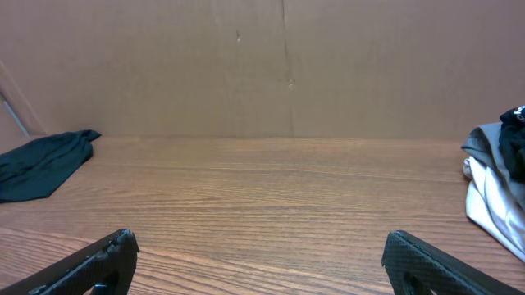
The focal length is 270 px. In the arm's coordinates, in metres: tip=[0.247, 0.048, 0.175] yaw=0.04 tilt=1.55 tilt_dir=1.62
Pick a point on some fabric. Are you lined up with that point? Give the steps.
Fabric: at (495, 211)
Where the gripper would land if lowered straight down: below the image
Error right in the image ≈ 0.267 m
Error up in the image ≈ 0.185 m
Image right, in the arm's axes = (cos(yaw), sin(yaw)) = (cos(0.04), sin(0.04)) = (0.999, 0.040)
Image up, in the arm's axes = (-sin(yaw), cos(yaw)) = (-0.040, 0.999)
Move = error right * image right + error up * image up = 0.267 * (0.999, 0.040) + 0.185 * (-0.040, 0.999) = (0.259, 0.195) m
Target = tip + move = (0.247, 0.048) + (0.259, 0.195) = (0.506, 0.243) m
Length of the move = sqrt(0.259^2 + 0.195^2) = 0.324 m
Lined up (within 0.02 m)? 0.324 >= 0.02, so no
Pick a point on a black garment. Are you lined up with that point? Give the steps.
Black garment: at (513, 118)
Where the gripper would land if lowered straight down: below the image
Error right in the image ≈ 0.320 m
Error up in the image ≈ 0.257 m
Image right, in the arm's axes = (cos(yaw), sin(yaw)) = (cos(0.04), sin(0.04)) = (0.999, 0.040)
Image up, in the arm's axes = (-sin(yaw), cos(yaw)) = (-0.040, 0.999)
Move = error right * image right + error up * image up = 0.320 * (0.999, 0.040) + 0.257 * (-0.040, 0.999) = (0.309, 0.270) m
Target = tip + move = (0.247, 0.048) + (0.309, 0.270) = (0.556, 0.318) m
Length of the move = sqrt(0.309^2 + 0.270^2) = 0.410 m
Lined up (within 0.02 m)? 0.410 >= 0.02, so no
